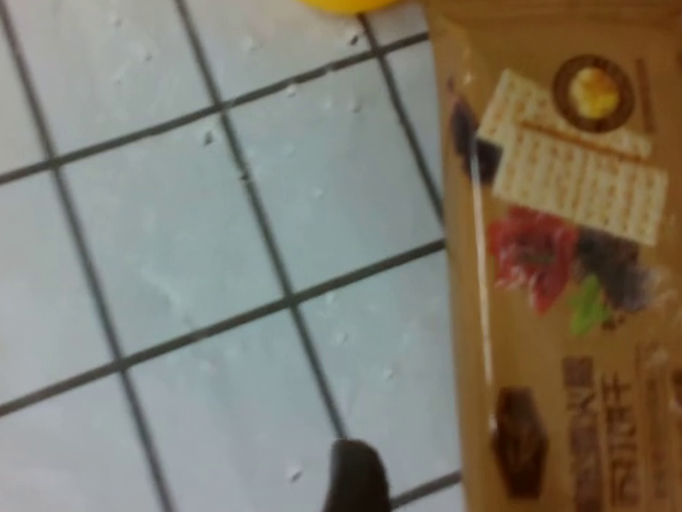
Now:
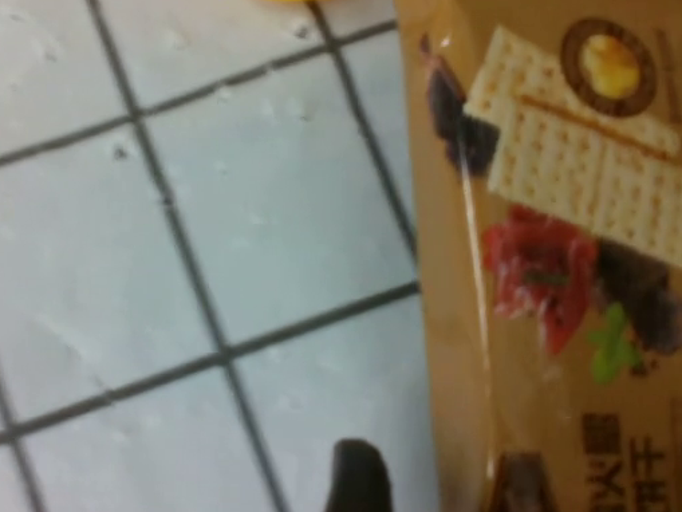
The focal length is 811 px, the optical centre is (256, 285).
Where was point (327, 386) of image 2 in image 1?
[374, 327]
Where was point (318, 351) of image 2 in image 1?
[366, 299]
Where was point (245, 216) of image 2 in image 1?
[308, 190]
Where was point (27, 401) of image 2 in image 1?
[132, 338]
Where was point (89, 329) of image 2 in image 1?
[182, 279]
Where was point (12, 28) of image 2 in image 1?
[115, 33]
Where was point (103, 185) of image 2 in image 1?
[192, 164]
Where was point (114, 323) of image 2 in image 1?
[202, 275]
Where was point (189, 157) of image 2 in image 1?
[261, 141]
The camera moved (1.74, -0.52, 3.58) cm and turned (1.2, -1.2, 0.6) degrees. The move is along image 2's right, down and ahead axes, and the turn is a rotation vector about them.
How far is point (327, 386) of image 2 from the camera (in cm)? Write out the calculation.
In image 1: (374, 327)
Lens distortion: small
With the camera's turn undone = (374, 327) rotated by (-1.2, 1.2, -0.6) degrees = (392, 343)
Shift in x = 392 - 327 = 65 px
Pixels from centre = 392 - 256 = 136 px
Depth = (focal length × move right - pixels from centre × move ahead) / shift = (811 × 1.74 - 136 × 3.58) / 65 = (1411.14 - 486.88) / 65 = 924.26 / 65 = 14.2 cm
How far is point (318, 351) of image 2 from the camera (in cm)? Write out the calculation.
In image 1: (366, 299)
Lens distortion: small
With the camera's turn undone = (366, 299) rotated by (-1.2, 1.2, -0.6) degrees = (384, 315)
Shift in x = 384 - 318 = 66 px
Pixels from centre = 384 - 256 = 128 px
Depth = (focal length × move right - pixels from centre × move ahead) / shift = (811 × 1.74 - 128 × 3.58) / 66 = (1411.14 - 458.24) / 66 = 952.9 / 66 = 14.4 cm
